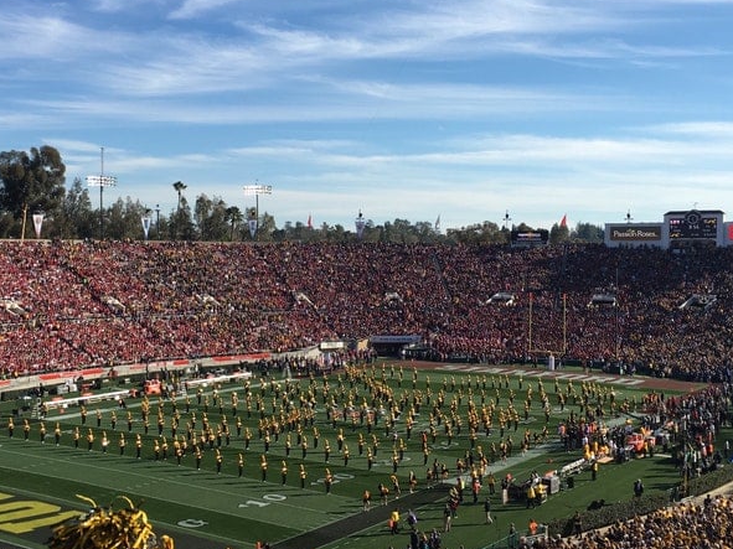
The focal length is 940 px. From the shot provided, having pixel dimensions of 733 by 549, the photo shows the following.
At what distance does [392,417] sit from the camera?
41116 mm

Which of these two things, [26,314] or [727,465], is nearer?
[727,465]

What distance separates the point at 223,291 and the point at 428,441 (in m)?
38.1

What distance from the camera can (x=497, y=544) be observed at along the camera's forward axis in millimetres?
24366

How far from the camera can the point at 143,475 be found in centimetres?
3200

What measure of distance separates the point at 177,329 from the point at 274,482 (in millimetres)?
33705

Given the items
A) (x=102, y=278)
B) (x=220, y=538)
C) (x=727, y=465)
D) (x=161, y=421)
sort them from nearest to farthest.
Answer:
(x=220, y=538) → (x=727, y=465) → (x=161, y=421) → (x=102, y=278)

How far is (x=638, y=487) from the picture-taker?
29.9m

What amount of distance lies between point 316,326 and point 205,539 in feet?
148

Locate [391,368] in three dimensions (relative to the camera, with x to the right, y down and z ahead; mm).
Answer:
(1518, 5888, 58778)

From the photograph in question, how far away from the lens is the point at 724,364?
183 ft

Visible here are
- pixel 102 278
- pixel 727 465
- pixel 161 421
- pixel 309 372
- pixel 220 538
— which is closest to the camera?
pixel 220 538

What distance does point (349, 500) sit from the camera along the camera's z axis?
29.6 m

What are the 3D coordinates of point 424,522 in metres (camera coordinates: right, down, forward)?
(1.67, 7.19, 27.29)

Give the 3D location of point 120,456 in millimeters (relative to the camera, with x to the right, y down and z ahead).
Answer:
(-9249, 6873, 34846)

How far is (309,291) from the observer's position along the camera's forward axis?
76.9 metres

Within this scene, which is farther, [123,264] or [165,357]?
[123,264]

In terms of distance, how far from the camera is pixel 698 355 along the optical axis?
58305 mm

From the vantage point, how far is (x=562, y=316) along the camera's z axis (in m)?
70.3

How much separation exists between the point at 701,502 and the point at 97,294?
155ft

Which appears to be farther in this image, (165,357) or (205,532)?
(165,357)

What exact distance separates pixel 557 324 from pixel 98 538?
6645 centimetres

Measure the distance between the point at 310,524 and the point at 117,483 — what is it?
25.0ft
